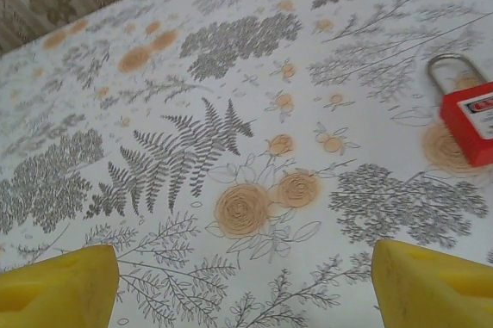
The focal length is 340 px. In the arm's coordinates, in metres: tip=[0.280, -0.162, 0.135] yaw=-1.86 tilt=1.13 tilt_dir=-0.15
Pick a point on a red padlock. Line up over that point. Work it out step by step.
Red padlock: at (478, 120)
Spot straight below the gripper: (304, 325)
Gap right in the picture ≈ 0.120 m
Gap up in the picture ≈ 0.097 m
Picture right, in the arm's axes = (cos(yaw), sin(yaw)) = (cos(-1.86), sin(-1.86)) = (-0.285, -0.958)
Picture up, in the arm's axes = (-sin(yaw), cos(yaw)) = (0.958, -0.285)
Move = gap right × picture right + gap up × picture up = 0.120 × (-0.285, -0.958) + 0.097 × (0.958, -0.285) = (0.059, -0.143) m
Target = tip + move = (0.280, -0.162) + (0.059, -0.143) = (0.339, -0.305) m
Distance to move = √(0.059² + (-0.143)²) = 0.155 m
Lined up before the move (within 0.02 m)? 0.155 ≥ 0.02, so no
